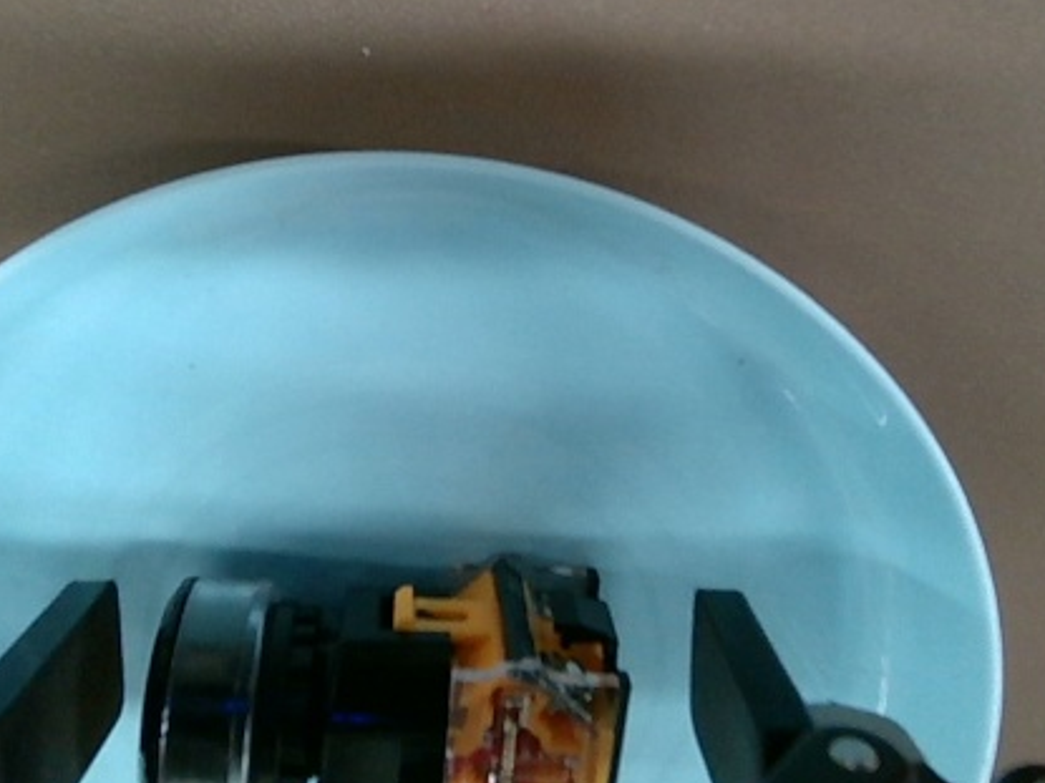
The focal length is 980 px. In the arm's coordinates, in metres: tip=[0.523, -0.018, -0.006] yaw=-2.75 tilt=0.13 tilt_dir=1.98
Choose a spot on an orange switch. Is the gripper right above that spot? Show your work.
Orange switch: pixel (514, 738)
Where the gripper would land: (415, 612)
Error right in the picture ~ 0.015 m
Error up in the picture ~ 0.000 m
Picture right, in the arm's axes = (cos(yaw), sin(yaw)) = (cos(-2.75), sin(-2.75)) = (-0.924, -0.382)
Picture up, in the arm's axes = (-sin(yaw), cos(yaw)) = (0.382, -0.924)
Move = error right * picture right + error up * picture up = 0.015 * (-0.924, -0.382) + 0.000 * (0.382, -0.924) = (-0.014, -0.006) m
New position = tip + move = (0.523, -0.018) + (-0.014, -0.006) = (0.509, -0.024) m
Distance to move = sqrt((-0.014)**2 + (-0.006)**2) = 0.015 m
Lined up (within 0.02 m)? 0.015 < 0.02, so yes
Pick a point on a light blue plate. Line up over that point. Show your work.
Light blue plate: pixel (399, 358)
Where the gripper would land: (415, 612)
Error right in the picture ~ -0.001 m
Error up in the picture ~ 0.047 m
Picture right, in the arm's axes = (cos(yaw), sin(yaw)) = (cos(-2.75), sin(-2.75)) = (-0.924, -0.382)
Picture up, in the arm's axes = (-sin(yaw), cos(yaw)) = (0.382, -0.924)
Move = error right * picture right + error up * picture up = -0.001 * (-0.924, -0.382) + 0.047 * (0.382, -0.924) = (0.019, -0.043) m
New position = tip + move = (0.523, -0.018) + (0.019, -0.043) = (0.542, -0.061) m
Distance to move = sqrt(0.019**2 + (-0.043)**2) = 0.047 m
Lined up before the move (within 0.02 m)? 0.047 >= 0.02, so no
